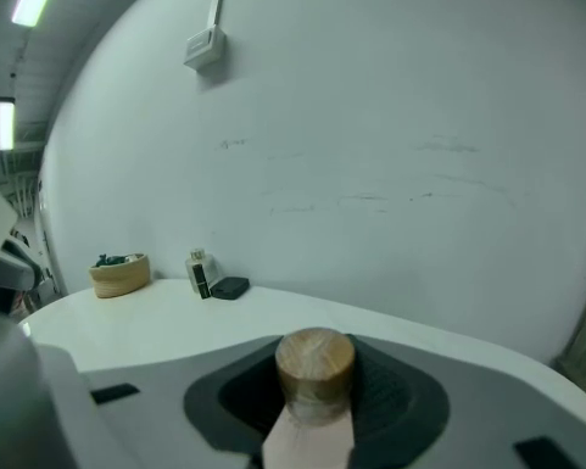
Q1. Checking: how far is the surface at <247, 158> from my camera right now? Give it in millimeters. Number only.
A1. 362

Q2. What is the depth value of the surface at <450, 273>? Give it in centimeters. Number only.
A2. 27.5

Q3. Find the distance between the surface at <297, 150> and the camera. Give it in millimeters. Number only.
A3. 327

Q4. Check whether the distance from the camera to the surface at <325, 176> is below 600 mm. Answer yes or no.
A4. Yes

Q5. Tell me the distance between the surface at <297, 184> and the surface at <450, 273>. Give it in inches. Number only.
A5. 13.5

